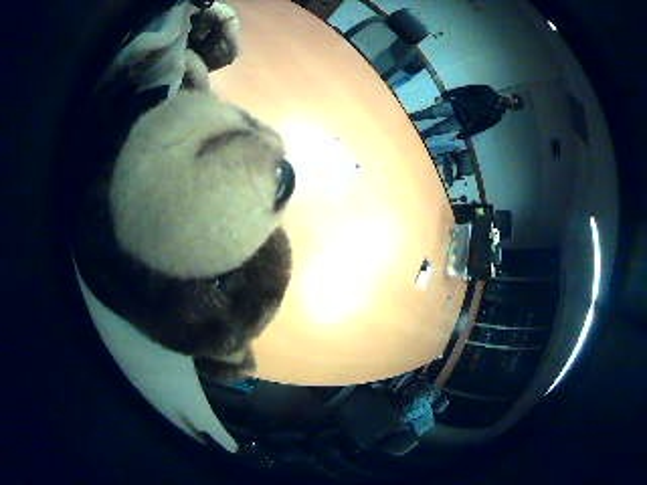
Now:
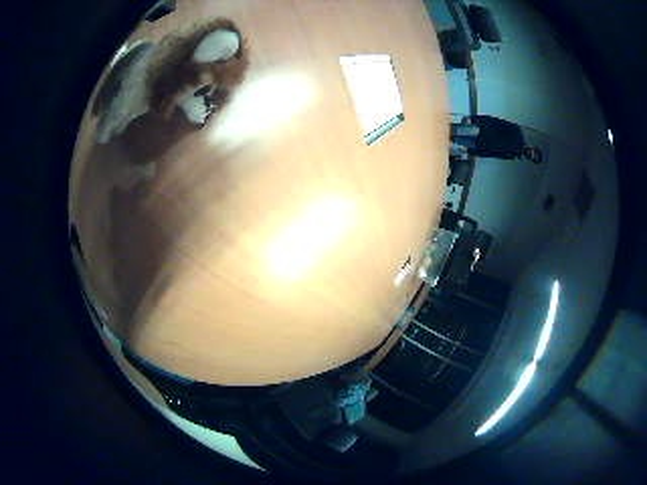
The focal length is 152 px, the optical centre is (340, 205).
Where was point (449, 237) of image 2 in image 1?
[466, 229]
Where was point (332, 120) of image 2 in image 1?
[311, 193]
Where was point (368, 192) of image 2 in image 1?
[349, 221]
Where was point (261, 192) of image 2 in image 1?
[288, 236]
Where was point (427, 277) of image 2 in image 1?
[456, 273]
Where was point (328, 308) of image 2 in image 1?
[349, 304]
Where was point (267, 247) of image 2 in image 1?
[297, 261]
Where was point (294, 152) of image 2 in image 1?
[297, 215]
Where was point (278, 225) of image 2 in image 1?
[299, 249]
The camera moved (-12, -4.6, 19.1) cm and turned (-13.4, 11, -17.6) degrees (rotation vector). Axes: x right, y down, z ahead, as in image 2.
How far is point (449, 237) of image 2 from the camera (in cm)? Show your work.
Match in image 1: (466, 229)
Lens distortion: too large to triangulate
Depth ≈ 98.9 cm
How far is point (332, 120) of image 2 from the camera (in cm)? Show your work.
Match in image 1: (311, 193)
Lens distortion: too large to triangulate
Depth ≈ 19.3 cm
